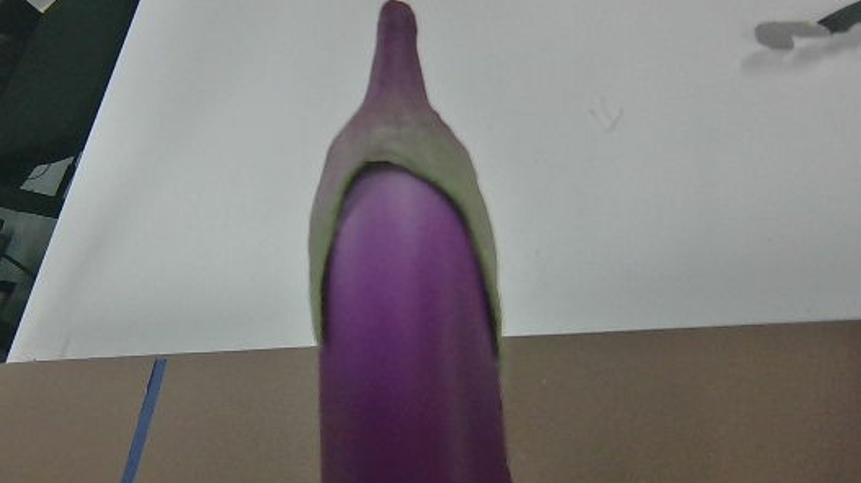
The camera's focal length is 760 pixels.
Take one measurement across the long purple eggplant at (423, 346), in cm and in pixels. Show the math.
Physical size ≈ 2.9 cm
Endpoints: (320, 349), (497, 344)
Size in the image = √((497 - 320)² + (349 - 344)²) = 177 px
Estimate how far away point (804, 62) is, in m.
0.36
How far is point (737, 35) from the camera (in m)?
0.39
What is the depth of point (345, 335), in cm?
11.6
